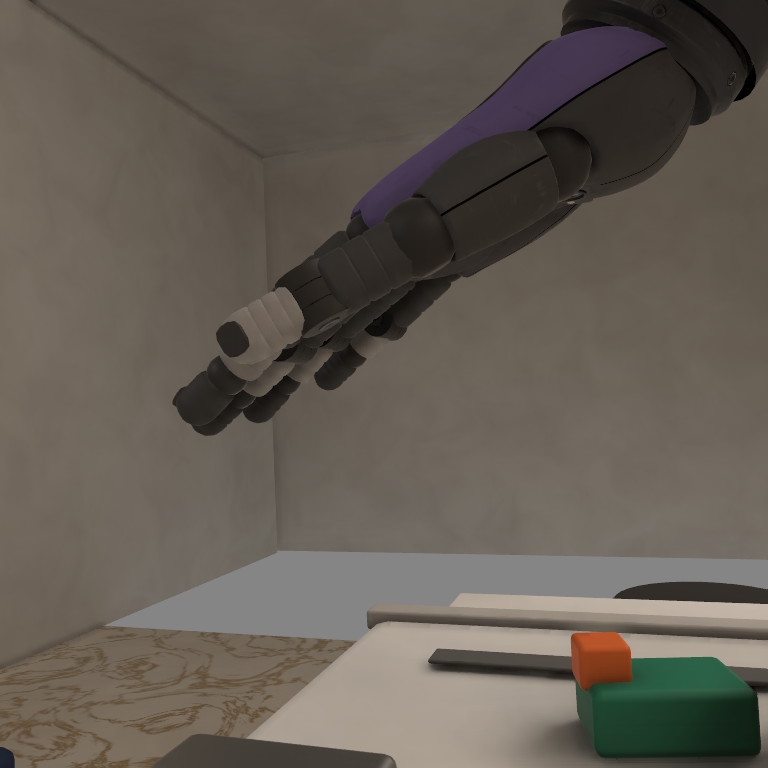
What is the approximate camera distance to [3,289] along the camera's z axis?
10.349ft

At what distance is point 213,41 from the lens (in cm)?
382.5

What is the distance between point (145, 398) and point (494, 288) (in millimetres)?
2443

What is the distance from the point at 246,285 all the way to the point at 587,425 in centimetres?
257.1

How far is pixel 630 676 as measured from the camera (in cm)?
22.1

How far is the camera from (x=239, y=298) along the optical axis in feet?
16.740

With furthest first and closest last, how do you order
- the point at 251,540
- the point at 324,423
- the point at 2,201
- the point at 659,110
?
the point at 324,423 > the point at 251,540 > the point at 2,201 > the point at 659,110

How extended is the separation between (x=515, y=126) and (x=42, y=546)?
139.88 inches

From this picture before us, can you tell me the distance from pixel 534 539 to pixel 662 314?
1710 millimetres

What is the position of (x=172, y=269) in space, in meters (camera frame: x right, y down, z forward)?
(-1.272, -0.689, 4.356)

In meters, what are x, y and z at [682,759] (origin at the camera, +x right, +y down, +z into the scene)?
(0.088, 0.110, 0.212)

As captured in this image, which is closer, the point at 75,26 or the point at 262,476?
the point at 75,26

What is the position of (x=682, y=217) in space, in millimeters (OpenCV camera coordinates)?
(1924, -1073, 4669)

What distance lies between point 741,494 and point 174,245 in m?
3.819

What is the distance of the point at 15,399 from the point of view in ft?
10.442

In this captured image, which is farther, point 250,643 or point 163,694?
point 250,643

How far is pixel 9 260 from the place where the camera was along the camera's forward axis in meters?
3.194

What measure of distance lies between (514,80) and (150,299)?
4.176 meters

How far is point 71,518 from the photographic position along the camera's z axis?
11.351 feet

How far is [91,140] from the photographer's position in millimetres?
3742

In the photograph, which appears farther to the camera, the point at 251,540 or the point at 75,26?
the point at 251,540

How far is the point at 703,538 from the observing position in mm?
4576

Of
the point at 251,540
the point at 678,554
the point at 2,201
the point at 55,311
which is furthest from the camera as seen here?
the point at 251,540
